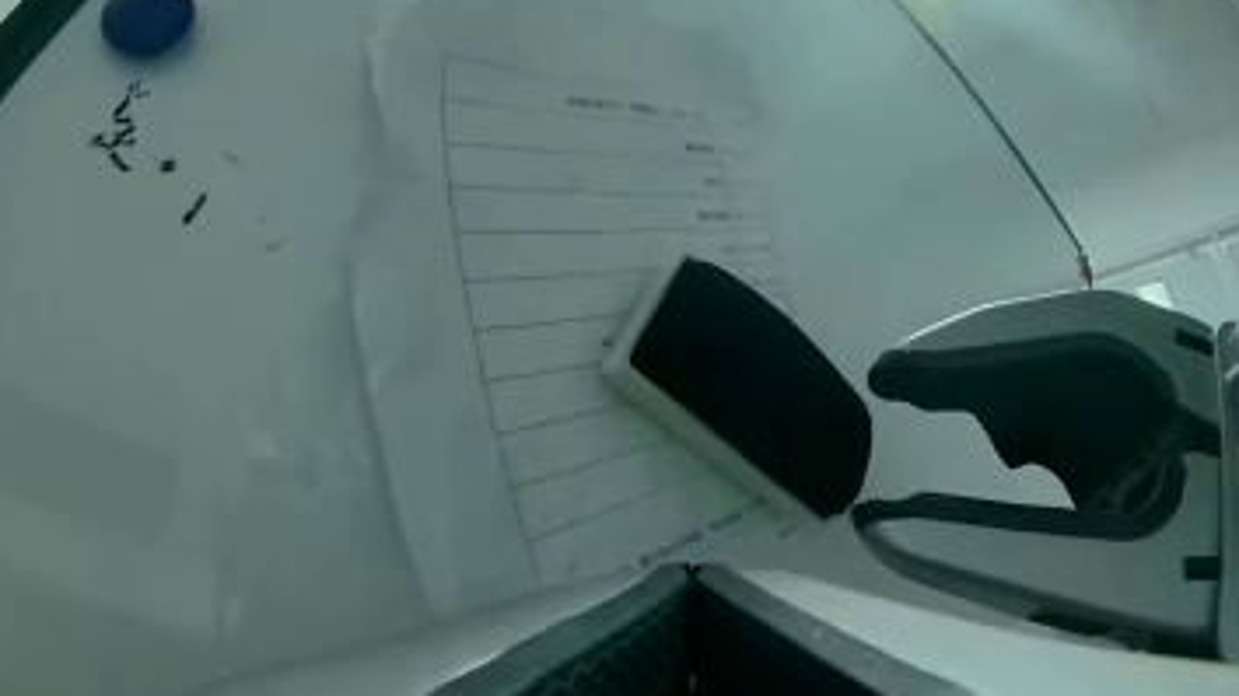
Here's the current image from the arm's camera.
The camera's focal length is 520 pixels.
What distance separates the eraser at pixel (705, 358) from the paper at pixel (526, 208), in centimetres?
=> 8.0
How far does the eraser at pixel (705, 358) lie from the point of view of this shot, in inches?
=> 6.8
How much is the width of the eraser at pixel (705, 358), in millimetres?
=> 57
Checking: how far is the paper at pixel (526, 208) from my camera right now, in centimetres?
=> 17.5
